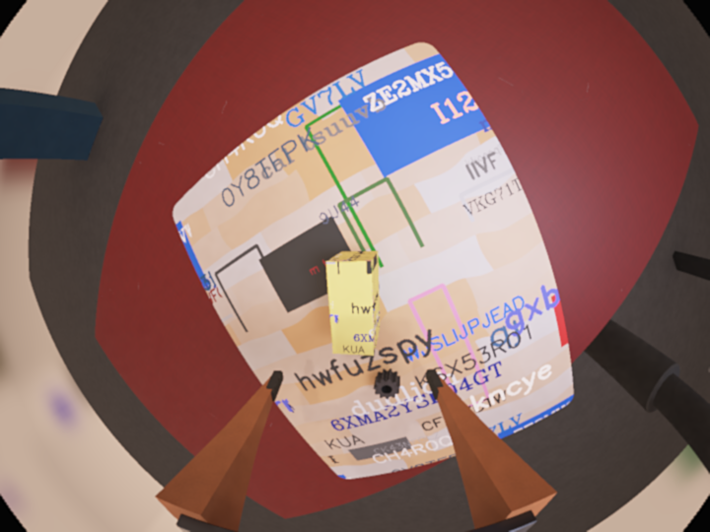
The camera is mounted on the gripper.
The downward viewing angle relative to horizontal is 75 degrees.
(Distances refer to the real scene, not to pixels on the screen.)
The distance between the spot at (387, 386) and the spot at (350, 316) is 10.6 cm.
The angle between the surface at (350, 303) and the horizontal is 0 degrees.
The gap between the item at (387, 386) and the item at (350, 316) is 4.5 cm.
